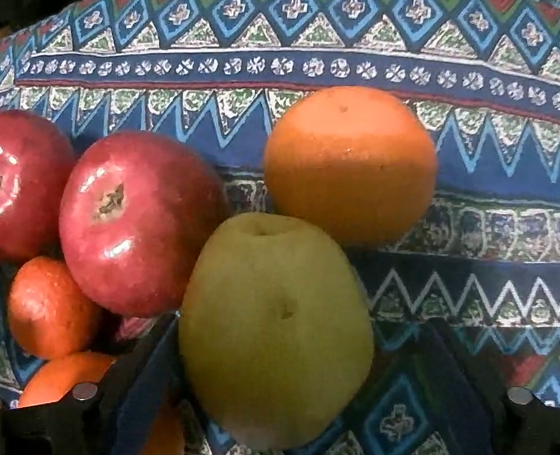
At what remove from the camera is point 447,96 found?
15.7 cm

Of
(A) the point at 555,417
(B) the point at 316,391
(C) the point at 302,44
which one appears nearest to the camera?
(A) the point at 555,417

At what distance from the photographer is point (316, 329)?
84 mm

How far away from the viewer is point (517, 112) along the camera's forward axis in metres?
0.15

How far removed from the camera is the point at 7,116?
11.3 centimetres

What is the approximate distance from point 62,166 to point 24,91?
0.408ft

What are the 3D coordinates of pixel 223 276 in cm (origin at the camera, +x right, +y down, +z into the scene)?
(-1.4, 1.2, 8.9)

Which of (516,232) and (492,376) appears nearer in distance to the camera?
(492,376)

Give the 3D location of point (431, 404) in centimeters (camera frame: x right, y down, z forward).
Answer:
(6.1, 7.3, 12.4)

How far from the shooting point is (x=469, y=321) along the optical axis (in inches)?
5.23

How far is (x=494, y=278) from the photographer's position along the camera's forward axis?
0.444 ft

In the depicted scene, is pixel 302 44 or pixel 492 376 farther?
pixel 302 44

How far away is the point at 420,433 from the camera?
120 mm

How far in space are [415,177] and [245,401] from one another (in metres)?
0.08

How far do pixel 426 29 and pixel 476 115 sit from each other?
55 millimetres

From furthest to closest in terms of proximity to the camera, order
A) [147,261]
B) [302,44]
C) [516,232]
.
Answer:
[302,44] > [516,232] > [147,261]

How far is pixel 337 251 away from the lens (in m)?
0.10

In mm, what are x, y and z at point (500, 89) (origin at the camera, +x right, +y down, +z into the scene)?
(114, -73, 151)

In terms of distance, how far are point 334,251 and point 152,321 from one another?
0.314ft

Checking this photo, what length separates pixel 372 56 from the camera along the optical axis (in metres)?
0.17

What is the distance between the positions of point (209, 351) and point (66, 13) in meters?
0.27

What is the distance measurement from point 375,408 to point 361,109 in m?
0.11
